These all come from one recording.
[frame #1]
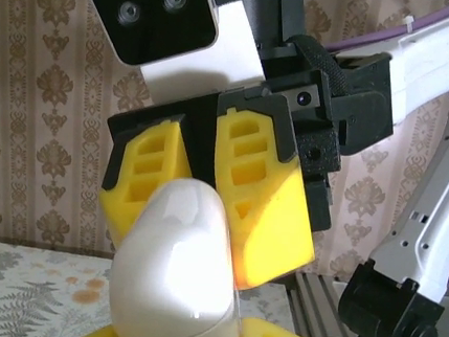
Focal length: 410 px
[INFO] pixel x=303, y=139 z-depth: 174 mm
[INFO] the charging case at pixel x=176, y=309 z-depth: 59 mm
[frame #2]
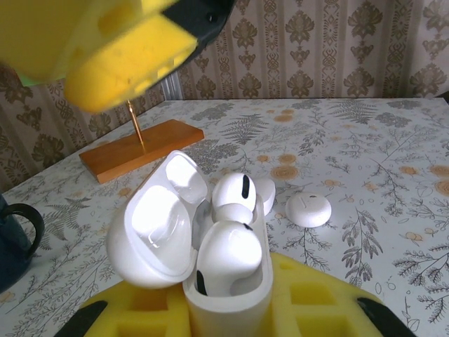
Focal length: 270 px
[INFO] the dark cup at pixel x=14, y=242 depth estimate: 280 mm
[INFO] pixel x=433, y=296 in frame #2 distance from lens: 214 mm
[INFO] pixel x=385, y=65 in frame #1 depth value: 289 mm
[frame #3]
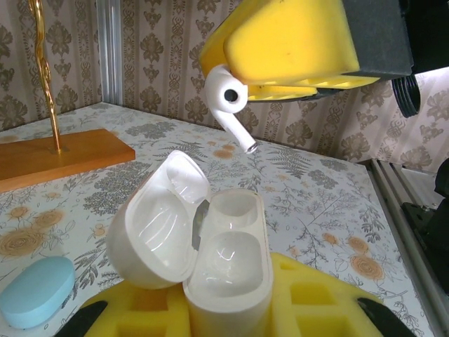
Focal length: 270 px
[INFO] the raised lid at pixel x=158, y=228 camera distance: 63 mm
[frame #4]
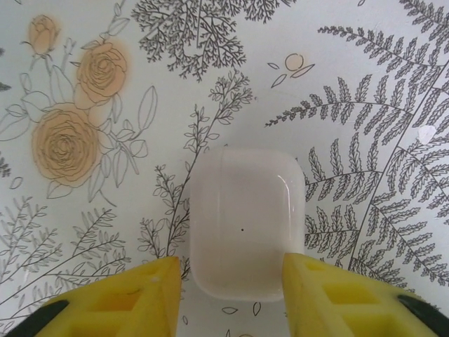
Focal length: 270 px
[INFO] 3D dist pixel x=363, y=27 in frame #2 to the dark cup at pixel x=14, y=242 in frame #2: 725 mm
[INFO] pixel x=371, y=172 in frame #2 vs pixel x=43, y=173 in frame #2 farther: Pixel x=43, y=173 in frame #2
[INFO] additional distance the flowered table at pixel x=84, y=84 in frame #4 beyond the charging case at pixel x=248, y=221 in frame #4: 27 mm
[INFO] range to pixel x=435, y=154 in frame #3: 629 mm
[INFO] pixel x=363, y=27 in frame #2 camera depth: 599 mm
